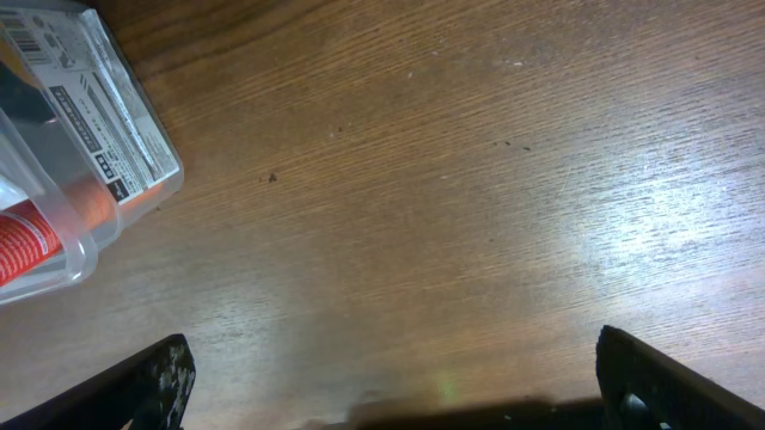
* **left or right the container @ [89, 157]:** Left
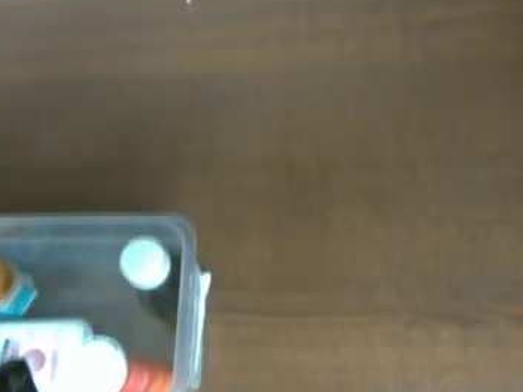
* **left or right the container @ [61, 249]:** Left
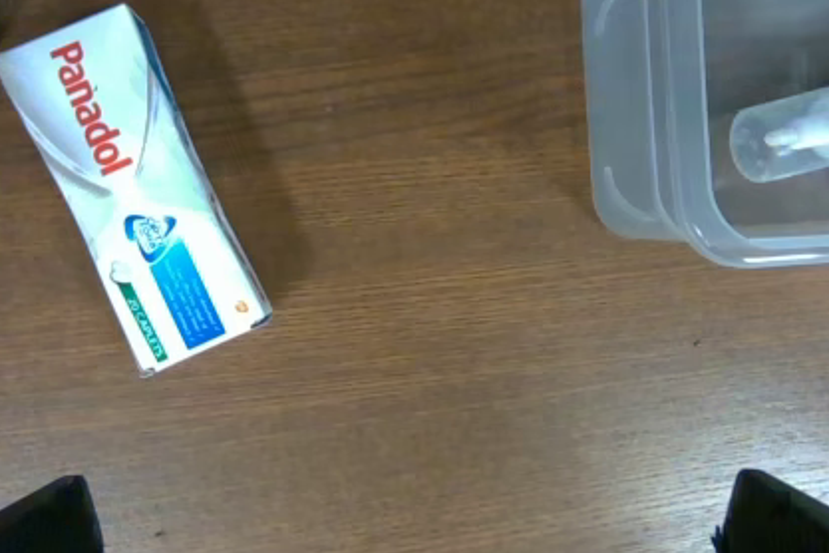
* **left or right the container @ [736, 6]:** Right
